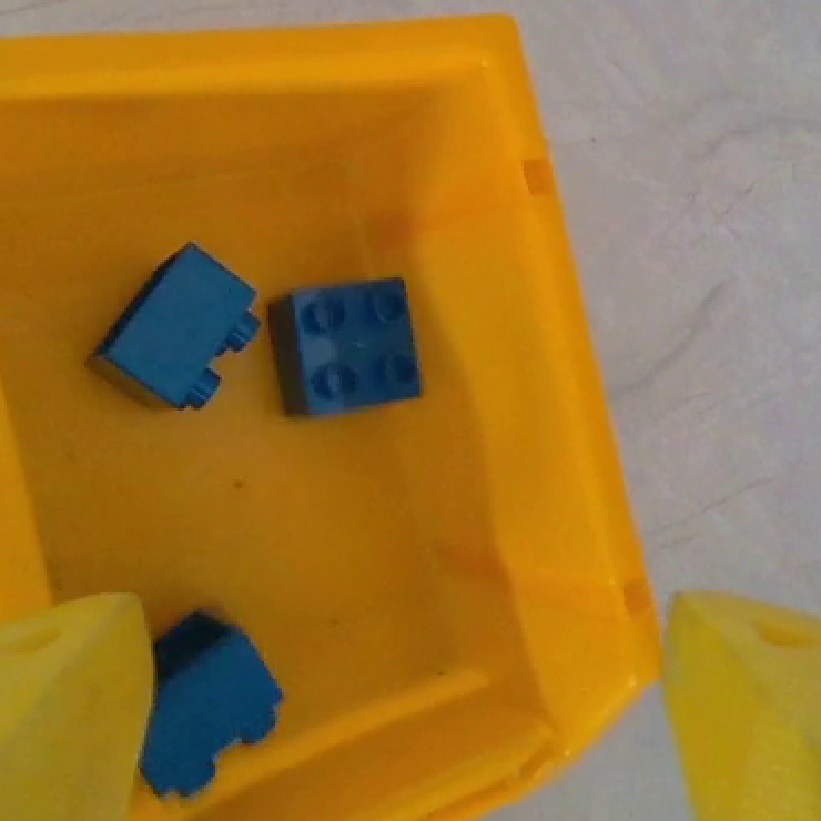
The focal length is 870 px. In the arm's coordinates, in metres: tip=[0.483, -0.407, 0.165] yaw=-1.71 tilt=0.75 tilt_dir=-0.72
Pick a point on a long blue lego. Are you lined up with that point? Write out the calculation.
Long blue lego: pixel (191, 316)
Going straight down, the gripper lands at: (150, 533)
Offset right in the picture ≈ 0.000 m
Offset up in the picture ≈ 0.049 m
Picture right, in the arm's axes = (cos(yaw), sin(yaw)) = (cos(-1.71), sin(-1.71)) = (-0.139, -0.990)
Picture up, in the arm's axes = (-sin(yaw), cos(yaw)) = (0.990, -0.139)
Move = offset right × picture right + offset up × picture up = 0.000 × (-0.139, -0.990) + 0.049 × (0.990, -0.139) = (0.049, -0.007) m
Goal = tip + move = (0.483, -0.407) + (0.049, -0.007) = (0.532, -0.414) m
Length of the move = √(0.049² + (-0.007)²) = 0.049 m
Lined up (within 0.02 m)? 0.049 ≥ 0.02, so no
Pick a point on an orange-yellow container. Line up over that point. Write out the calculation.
Orange-yellow container: pixel (427, 560)
Going straight down, the gripper lands at: (150, 533)
Offset right in the picture ≈ 0.075 m
Offset up in the picture ≈ -0.011 m
Picture right, in the arm's axes = (cos(yaw), sin(yaw)) = (cos(-1.71), sin(-1.71)) = (-0.139, -0.990)
Picture up, in the arm's axes = (-sin(yaw), cos(yaw)) = (0.990, -0.139)
Move = offset right × picture right + offset up × picture up = 0.075 × (-0.139, -0.990) + (-0.011) × (0.990, -0.139) = (-0.021, -0.073) m
Goal = tip + move = (0.483, -0.407) + (-0.021, -0.073) = (0.462, -0.480) m
Length of the move = √((-0.021)² + (-0.073)²) = 0.076 m
Lined up already (within 0.02 m)? 0.076 ≥ 0.02, so no
